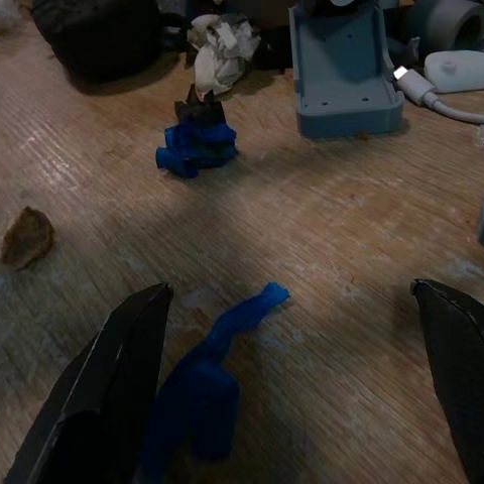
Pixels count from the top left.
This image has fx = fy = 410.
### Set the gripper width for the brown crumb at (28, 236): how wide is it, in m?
0.017

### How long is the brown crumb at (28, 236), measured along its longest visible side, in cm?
2.5

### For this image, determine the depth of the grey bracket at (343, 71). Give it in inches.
7.7

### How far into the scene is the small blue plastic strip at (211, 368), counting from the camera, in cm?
10.5

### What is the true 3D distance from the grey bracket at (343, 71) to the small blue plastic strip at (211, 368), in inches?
6.1

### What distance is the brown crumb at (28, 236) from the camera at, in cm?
15.4

